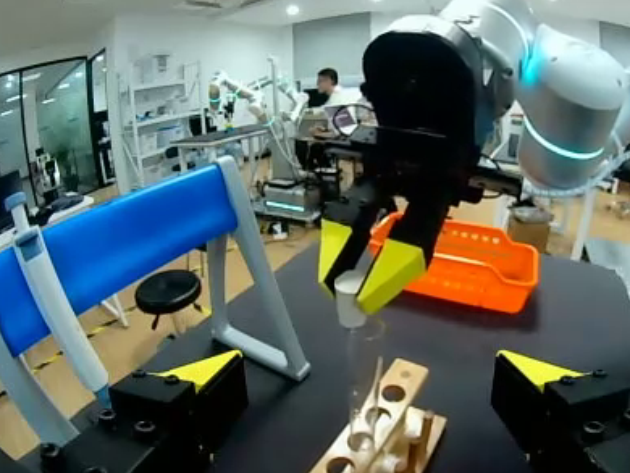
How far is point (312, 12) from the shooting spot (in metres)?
4.854

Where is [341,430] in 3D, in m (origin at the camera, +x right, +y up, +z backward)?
(0.023, -0.214, -0.336)

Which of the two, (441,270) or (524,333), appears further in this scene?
(441,270)

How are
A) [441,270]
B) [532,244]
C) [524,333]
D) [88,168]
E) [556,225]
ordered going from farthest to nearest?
[88,168], [556,225], [532,244], [441,270], [524,333]

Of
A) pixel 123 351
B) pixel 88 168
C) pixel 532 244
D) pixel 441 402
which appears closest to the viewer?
pixel 441 402

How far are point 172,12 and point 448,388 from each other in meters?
5.465

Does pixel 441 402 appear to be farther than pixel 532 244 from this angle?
No

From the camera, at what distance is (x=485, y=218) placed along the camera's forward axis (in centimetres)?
276.9

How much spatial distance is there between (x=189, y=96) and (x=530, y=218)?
183.70 inches

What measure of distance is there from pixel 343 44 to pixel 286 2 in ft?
5.148

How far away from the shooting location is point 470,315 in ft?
1.621

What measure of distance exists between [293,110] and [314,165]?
58.1 centimetres

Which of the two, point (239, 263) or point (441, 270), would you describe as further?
point (239, 263)

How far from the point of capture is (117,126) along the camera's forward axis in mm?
3986

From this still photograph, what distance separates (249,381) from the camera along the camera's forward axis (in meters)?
0.416

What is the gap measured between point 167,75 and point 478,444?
5022mm

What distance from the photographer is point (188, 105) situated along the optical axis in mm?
4563

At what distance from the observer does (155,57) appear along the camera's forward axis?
3.798 m

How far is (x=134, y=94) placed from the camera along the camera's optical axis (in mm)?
3916

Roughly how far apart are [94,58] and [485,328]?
19.811ft

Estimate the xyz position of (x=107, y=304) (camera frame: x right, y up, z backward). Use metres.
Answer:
(-1.303, -0.416, -1.823)

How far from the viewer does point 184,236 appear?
304 millimetres

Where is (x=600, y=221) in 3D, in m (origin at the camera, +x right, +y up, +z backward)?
(2.769, 0.133, -2.510)
